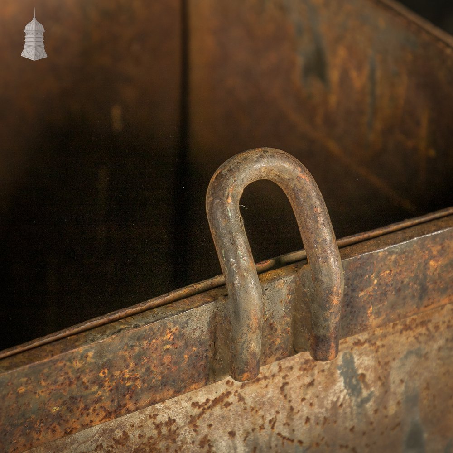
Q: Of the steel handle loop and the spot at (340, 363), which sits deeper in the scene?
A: the spot at (340, 363)
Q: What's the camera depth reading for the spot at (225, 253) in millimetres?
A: 579 millimeters
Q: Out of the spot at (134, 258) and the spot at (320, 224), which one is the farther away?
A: the spot at (134, 258)
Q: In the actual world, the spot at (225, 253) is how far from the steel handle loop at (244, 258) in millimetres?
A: 11 millimeters
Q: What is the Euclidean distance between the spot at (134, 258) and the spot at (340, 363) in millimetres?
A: 178 millimeters
